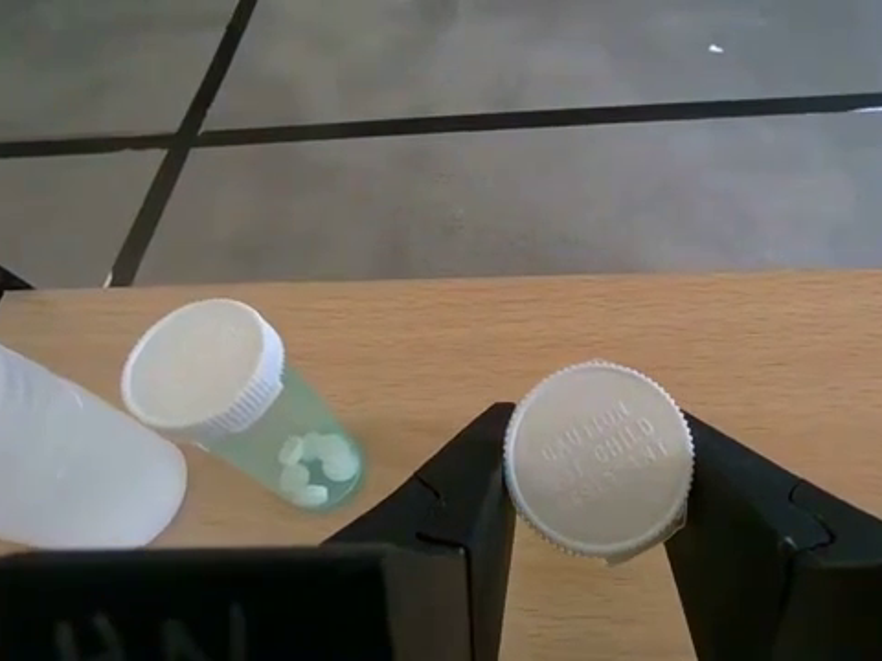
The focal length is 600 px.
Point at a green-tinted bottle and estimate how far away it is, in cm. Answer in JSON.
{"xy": [237, 397], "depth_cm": 10.1}
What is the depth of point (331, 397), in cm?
16.8
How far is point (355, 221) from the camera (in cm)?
155.2
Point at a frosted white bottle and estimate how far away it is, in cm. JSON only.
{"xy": [28, 467], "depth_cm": 11.7}
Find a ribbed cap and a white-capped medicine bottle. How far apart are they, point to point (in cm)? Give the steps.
Ribbed cap: pixel (524, 481), depth ≈ 8.3 cm
White-capped medicine bottle: pixel (599, 458), depth ≈ 8.4 cm
Gap across the image ≈ 1.1 cm
Depth gap = 8.4 − 8.3 = 0.1 cm
Straight-line distance = √(gap across the image² + depth gap²) = √(1.1² + 0.1²) = 1.1 cm
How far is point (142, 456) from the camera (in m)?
0.15
